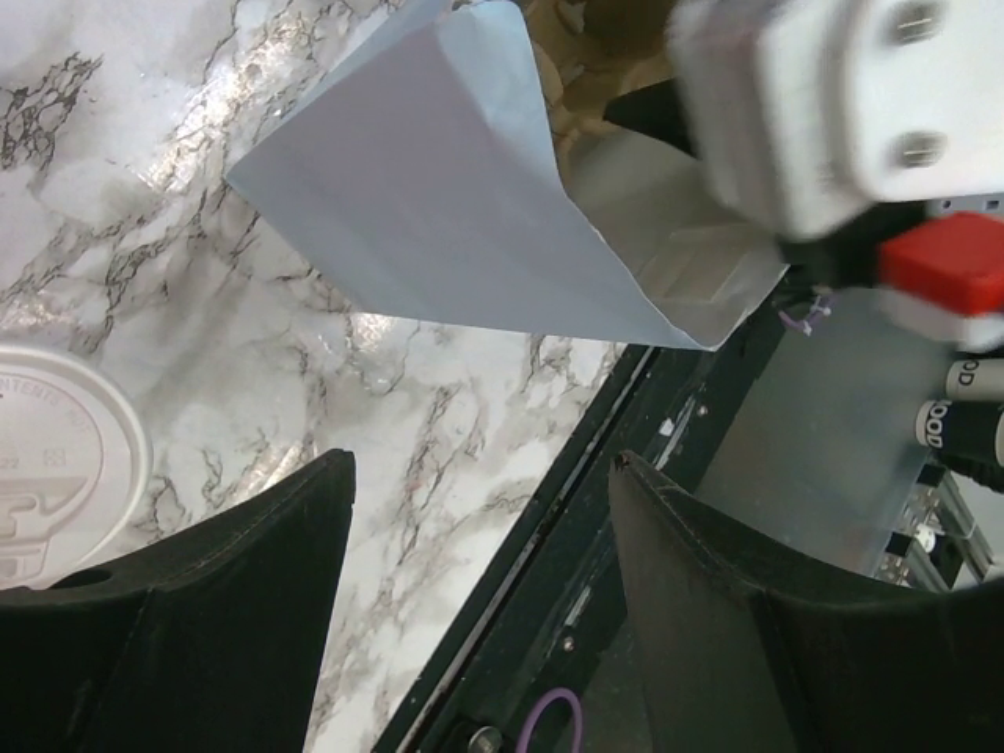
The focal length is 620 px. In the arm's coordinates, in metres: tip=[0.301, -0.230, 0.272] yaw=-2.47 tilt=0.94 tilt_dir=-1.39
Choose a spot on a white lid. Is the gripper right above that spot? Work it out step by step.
White lid: pixel (74, 446)
Where the gripper would land: (261, 387)
Error right in the image ≈ -0.088 m
Error up in the image ≈ -0.009 m
Image right, in the arm's axes = (cos(yaw), sin(yaw)) = (cos(-2.47), sin(-2.47)) = (-0.783, -0.622)
Image up, in the arm's axes = (-sin(yaw), cos(yaw)) = (0.622, -0.783)
Move = error right * image right + error up * image up = -0.088 * (-0.783, -0.622) + (-0.009) * (0.622, -0.783) = (0.063, 0.062) m
Target = tip + move = (0.301, -0.230) + (0.063, 0.062) = (0.364, -0.168) m
Distance to move = sqrt(0.063^2 + 0.062^2) = 0.088 m
Lined up (within 0.02 m)? 0.088 >= 0.02, so no
